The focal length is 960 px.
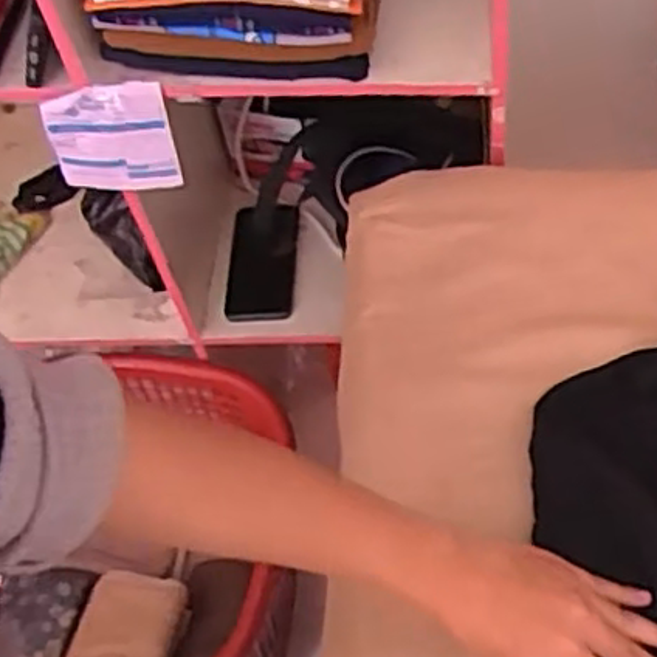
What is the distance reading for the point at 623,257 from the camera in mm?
708

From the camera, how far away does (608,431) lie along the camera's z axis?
61.9 cm

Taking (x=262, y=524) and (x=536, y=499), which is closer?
(x=262, y=524)

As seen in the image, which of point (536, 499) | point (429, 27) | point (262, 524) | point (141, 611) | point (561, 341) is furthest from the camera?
point (141, 611)

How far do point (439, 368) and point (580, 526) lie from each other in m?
0.158

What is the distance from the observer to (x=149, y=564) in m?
1.254

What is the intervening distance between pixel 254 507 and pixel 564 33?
969 millimetres

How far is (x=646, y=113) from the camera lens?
1300mm

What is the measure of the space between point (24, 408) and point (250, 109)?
81.6 centimetres

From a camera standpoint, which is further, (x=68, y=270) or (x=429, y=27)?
(x=68, y=270)

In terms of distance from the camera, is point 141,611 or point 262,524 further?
point 141,611

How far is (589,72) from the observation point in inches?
50.48

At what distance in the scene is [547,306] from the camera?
68.6 cm

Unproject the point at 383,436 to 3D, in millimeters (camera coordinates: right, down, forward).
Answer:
(41, 76, 695)

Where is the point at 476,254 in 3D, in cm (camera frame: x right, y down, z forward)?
(11.5, -5.7, 73.2)

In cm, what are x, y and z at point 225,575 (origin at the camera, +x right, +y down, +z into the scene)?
(-12.4, 30.5, 124.1)

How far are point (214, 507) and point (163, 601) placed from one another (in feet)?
2.429

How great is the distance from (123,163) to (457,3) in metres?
0.328

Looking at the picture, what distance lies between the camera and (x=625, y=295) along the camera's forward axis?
2.259ft

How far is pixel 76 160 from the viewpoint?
0.863 m

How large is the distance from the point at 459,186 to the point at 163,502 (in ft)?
1.366

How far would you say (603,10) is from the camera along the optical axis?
1191 millimetres

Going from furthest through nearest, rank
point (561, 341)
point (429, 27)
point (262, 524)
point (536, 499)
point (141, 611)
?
point (141, 611) > point (429, 27) > point (561, 341) > point (536, 499) > point (262, 524)
